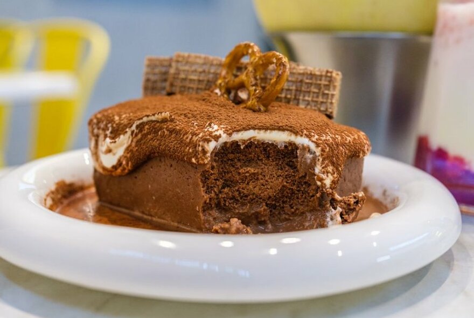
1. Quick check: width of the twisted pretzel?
About 0.032 m
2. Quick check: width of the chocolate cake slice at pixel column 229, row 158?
About 0.082 m
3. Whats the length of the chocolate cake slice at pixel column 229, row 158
About 0.120 m
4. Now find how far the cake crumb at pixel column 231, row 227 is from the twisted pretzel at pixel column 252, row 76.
About 0.080 m
